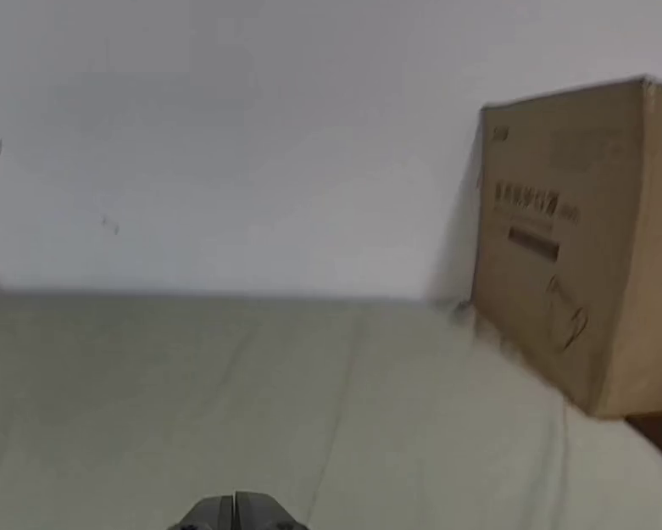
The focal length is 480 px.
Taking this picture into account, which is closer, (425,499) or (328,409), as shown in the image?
(425,499)

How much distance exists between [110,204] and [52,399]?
64.5cm

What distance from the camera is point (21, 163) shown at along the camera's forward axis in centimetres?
105.4

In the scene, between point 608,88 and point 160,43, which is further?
point 160,43

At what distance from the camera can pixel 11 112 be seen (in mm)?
1021

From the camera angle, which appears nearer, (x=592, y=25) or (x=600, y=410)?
(x=600, y=410)

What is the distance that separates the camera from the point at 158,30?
3.342ft

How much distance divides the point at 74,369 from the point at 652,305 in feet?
2.92

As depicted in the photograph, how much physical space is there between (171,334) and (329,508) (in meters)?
0.54

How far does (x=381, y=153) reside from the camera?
1.13 metres

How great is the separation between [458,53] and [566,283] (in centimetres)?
63.0

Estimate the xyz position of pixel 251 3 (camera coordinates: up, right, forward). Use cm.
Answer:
(61.9, -16.6, 102.6)

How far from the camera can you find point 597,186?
681mm

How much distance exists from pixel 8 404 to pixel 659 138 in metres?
0.97

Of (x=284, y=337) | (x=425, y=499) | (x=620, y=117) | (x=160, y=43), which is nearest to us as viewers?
(x=425, y=499)

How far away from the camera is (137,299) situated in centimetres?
107.5

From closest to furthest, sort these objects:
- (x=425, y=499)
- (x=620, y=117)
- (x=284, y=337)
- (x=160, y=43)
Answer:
(x=425, y=499)
(x=620, y=117)
(x=284, y=337)
(x=160, y=43)

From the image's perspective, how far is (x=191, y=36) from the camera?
3.381ft

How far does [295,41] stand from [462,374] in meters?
0.81

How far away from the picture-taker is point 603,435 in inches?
23.56

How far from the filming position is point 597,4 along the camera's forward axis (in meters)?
1.07

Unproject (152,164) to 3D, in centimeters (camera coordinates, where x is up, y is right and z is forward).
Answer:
(24.9, -42.3, 109.2)

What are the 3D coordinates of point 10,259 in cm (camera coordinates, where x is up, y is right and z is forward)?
(2.5, -86.0, 110.5)
